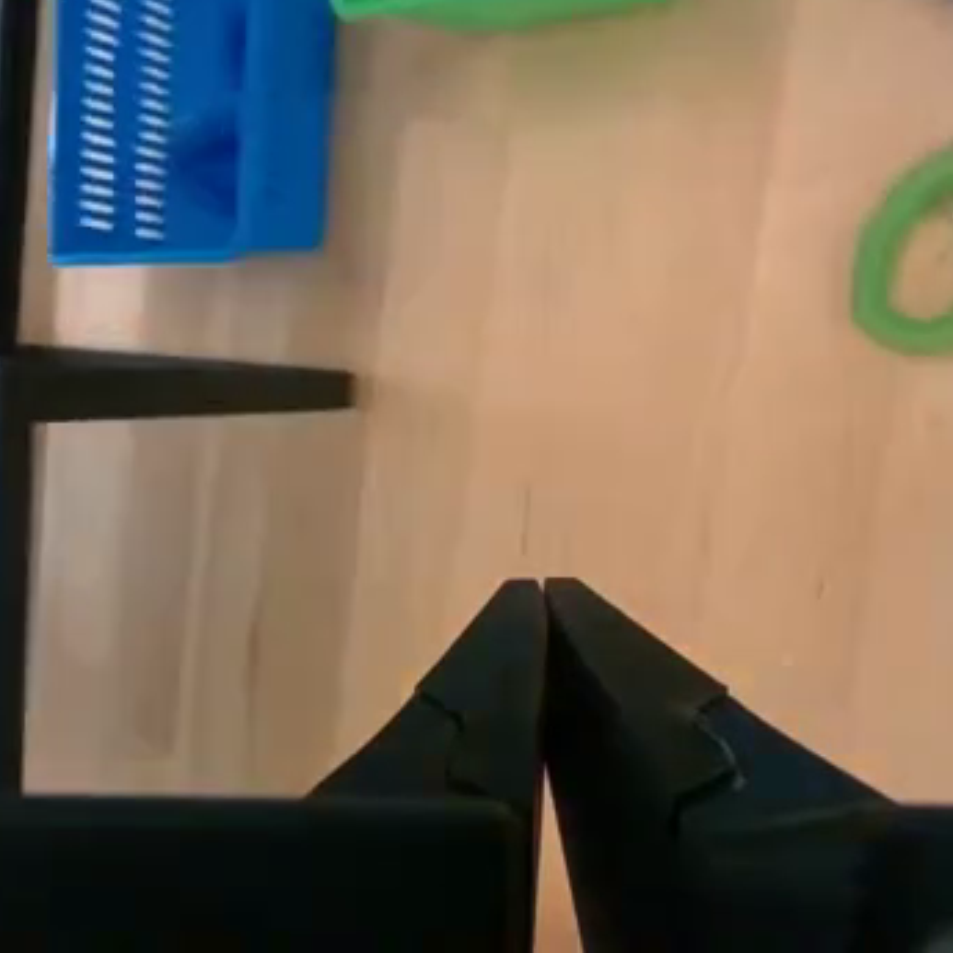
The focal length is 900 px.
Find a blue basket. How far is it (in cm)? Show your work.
Location: (197, 37)
Edge pixels: (53, 111), (330, 111)
Span in the image = 330 - 53 = 277 px
Physical span: about 11.6 cm
Depth = focal length * physical span / span in the image = 900 * 11.6 / 277 = 37.7 cm
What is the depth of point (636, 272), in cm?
29.7
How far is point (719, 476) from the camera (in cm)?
28.4
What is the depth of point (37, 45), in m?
0.46
